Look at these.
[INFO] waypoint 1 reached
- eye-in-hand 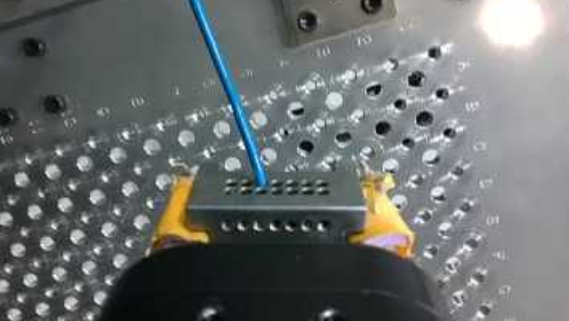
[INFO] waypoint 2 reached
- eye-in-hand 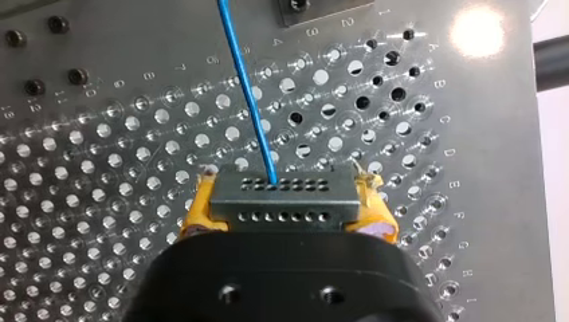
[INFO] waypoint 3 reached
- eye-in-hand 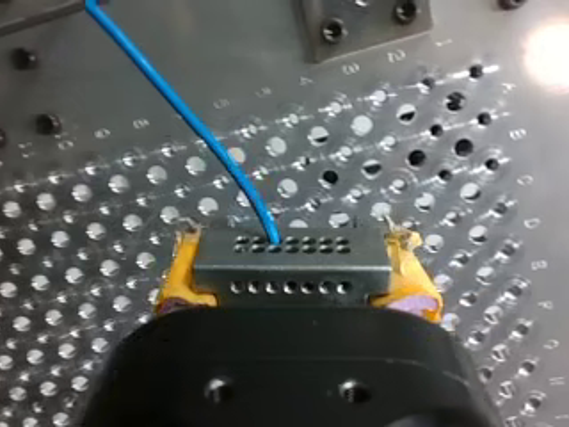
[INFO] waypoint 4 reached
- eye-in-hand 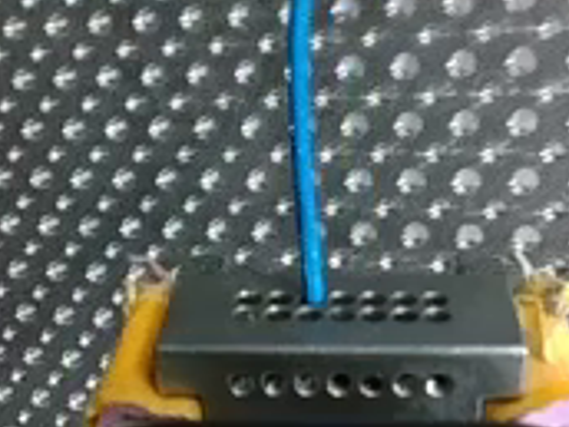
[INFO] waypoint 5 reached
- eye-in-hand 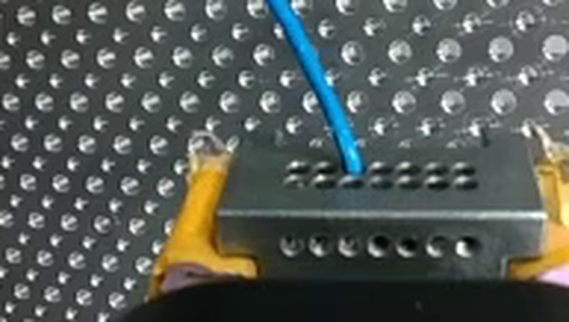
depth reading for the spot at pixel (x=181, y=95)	16.5 in
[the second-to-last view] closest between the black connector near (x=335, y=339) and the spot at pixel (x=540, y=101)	the black connector near (x=335, y=339)
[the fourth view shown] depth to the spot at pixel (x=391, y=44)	14.4 in
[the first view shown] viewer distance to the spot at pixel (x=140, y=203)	11.5 in
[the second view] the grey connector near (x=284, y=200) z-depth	4.4 in
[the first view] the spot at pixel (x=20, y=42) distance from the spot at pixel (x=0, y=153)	2.7 in
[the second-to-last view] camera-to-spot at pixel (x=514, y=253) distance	14.2 in
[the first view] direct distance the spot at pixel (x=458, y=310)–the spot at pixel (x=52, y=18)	11.2 in
